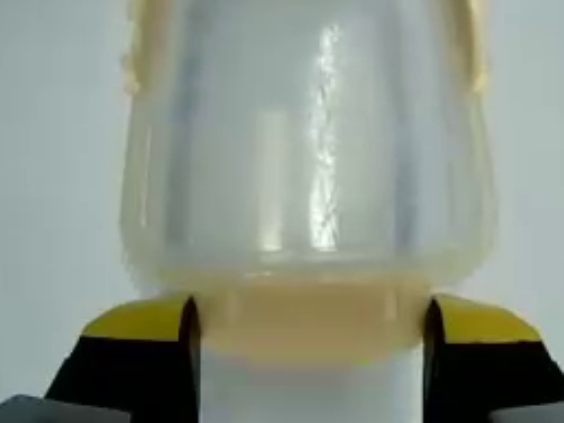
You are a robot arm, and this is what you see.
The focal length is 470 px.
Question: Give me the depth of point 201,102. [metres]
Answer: That's 0.193 metres.

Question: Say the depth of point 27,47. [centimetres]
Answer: The depth is 22.0 centimetres.

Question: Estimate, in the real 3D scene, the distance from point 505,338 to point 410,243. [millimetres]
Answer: It comes to 98 millimetres.

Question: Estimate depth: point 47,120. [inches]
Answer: Its depth is about 8.4 inches.

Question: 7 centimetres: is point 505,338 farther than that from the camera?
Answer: yes

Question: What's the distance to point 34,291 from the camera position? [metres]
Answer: Point 34,291 sits about 0.201 metres away.

